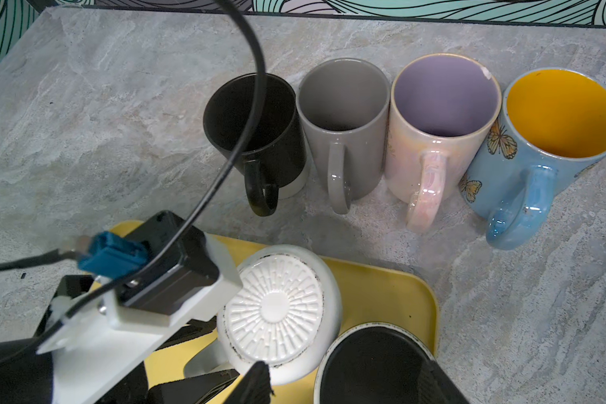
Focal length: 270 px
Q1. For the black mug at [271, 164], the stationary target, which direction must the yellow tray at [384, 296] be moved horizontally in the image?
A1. left

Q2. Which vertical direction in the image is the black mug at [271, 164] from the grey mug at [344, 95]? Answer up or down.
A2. down

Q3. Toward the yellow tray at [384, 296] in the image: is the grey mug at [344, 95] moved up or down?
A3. down

